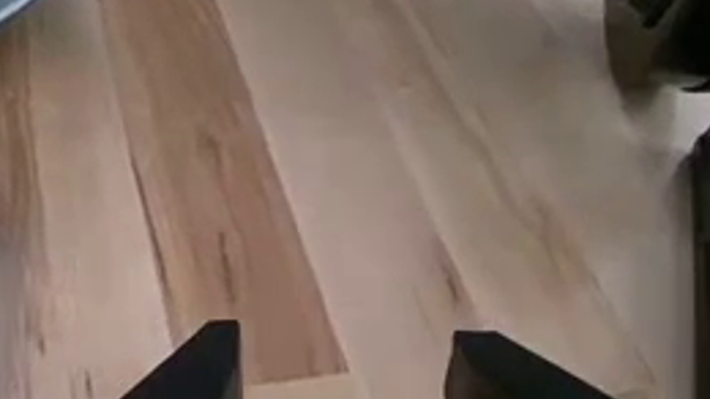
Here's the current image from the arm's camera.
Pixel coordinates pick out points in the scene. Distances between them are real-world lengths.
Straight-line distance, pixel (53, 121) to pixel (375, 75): one hundred thirteen millimetres.
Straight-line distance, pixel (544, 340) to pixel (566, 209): fifty-five millimetres.
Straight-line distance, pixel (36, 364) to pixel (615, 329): one hundred sixty-one millimetres.
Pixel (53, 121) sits two hundred fifty-nine millimetres from the camera.
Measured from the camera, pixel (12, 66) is two hundred seventy millimetres away.
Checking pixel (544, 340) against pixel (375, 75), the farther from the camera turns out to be pixel (375, 75).
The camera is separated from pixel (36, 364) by two hundred seven millimetres.
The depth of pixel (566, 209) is two hundred ninety-three millimetres.
